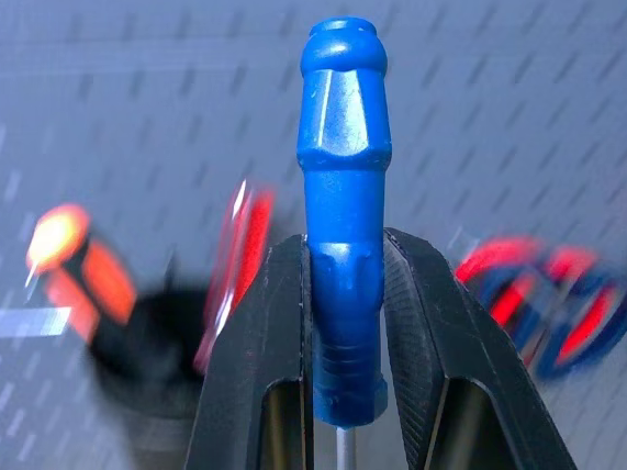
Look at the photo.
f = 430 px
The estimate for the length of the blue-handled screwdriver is 9cm.
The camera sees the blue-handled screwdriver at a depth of 9cm.
